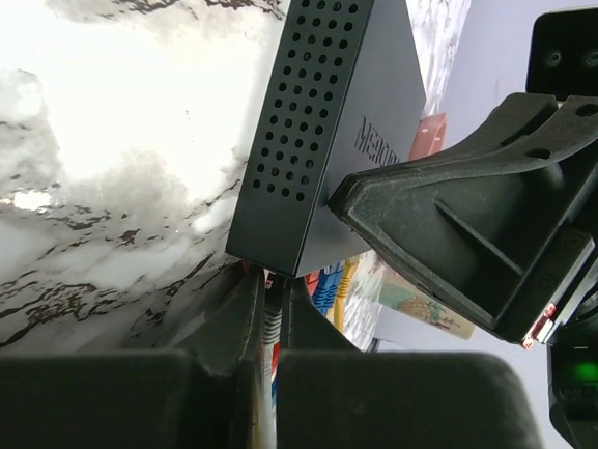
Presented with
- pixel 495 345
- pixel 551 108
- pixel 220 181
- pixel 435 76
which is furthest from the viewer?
pixel 495 345

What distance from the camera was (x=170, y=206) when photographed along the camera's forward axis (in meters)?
0.098

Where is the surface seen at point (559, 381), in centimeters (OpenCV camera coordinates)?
(15.2, 9.1, 23.3)

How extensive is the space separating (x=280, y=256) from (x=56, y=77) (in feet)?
0.255

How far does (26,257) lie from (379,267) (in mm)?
463

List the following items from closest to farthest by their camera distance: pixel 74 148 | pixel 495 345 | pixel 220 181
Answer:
pixel 74 148 < pixel 220 181 < pixel 495 345

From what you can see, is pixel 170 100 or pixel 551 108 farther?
pixel 551 108

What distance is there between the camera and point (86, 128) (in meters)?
0.070

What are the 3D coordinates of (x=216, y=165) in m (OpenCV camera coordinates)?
(-0.023, -0.016, 0.110)

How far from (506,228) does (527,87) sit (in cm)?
9.8

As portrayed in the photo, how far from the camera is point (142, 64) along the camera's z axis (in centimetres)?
7.7

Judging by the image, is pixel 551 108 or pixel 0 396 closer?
pixel 0 396

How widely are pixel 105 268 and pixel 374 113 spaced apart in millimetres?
109

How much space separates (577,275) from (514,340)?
37 mm

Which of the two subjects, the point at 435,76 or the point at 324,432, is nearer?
the point at 324,432

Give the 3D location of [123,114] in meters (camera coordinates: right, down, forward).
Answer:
(-0.033, -0.021, 0.077)

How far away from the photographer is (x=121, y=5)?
69mm

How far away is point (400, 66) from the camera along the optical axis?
168 mm

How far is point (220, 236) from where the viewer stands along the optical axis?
0.124 m

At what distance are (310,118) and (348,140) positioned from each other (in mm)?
18

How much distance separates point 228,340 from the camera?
3.23 inches

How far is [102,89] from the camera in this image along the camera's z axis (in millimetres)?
71

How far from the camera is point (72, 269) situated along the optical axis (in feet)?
0.250
